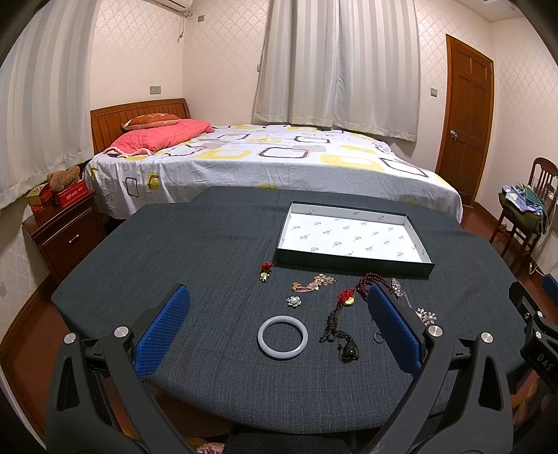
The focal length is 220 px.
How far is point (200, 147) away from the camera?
1081 mm

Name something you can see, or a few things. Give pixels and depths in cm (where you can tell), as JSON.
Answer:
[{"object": "red flower charm", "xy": [266, 269], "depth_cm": 38.2}, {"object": "dark cloth counter", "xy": [174, 244], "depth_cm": 44.8}, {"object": "small pearl brooch", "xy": [293, 300], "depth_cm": 32.6}, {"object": "pinkish chain", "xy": [314, 283]}, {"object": "pale jade bangle", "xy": [283, 336]}, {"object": "dark knotted pendant cord", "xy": [340, 335]}]

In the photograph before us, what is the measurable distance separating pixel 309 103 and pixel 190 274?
76.86 inches

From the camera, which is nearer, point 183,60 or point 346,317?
point 346,317

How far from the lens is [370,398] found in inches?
7.27

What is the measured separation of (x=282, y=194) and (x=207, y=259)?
1.317 feet

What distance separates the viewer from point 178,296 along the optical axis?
0.097m

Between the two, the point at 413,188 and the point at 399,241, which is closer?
the point at 399,241

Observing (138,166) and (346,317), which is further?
(138,166)

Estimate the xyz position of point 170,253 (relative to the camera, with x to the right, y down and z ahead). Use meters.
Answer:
(-0.237, 0.059, 0.423)

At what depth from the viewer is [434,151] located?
5.987ft

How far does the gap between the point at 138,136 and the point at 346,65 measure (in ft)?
6.086

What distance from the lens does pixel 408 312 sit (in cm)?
7.6

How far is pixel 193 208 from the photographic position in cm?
59.8

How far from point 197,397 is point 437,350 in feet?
0.864

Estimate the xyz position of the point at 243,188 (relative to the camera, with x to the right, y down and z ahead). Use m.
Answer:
(-0.133, -0.140, 0.785)

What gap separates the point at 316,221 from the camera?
54.2 centimetres

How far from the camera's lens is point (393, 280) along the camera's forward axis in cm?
35.6
